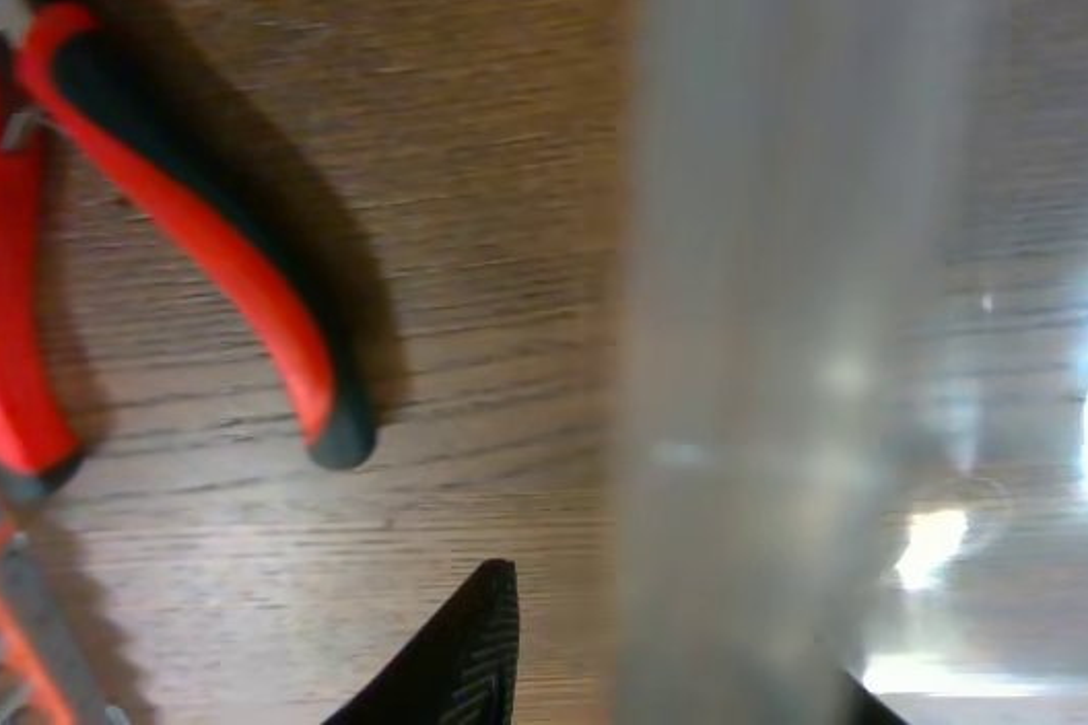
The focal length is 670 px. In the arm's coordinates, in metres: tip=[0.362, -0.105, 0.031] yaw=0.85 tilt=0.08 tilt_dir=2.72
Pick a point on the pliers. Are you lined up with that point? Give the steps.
Pliers: at (69, 73)
Where the gripper would land: (618, 448)
Error right in the picture ≈ -0.083 m
Error up in the picture ≈ 0.068 m
Picture right, in the arm's axes = (cos(yaw), sin(yaw)) = (cos(0.85), sin(0.85)) = (0.660, 0.751)
Picture up, in the arm's axes = (-sin(yaw), cos(yaw)) = (-0.751, 0.660)
Move = error right · picture right + error up · picture up = -0.083 · (0.660, 0.751) + 0.068 · (-0.751, 0.660) = (-0.106, -0.017) m
Target = tip + move = (0.362, -0.105) + (-0.106, -0.017) = (0.256, -0.122) m
Distance to move = √((-0.106)² + (-0.017)²) = 0.107 m
Lined up (within 0.02 m)? 0.107 ≥ 0.02, so no
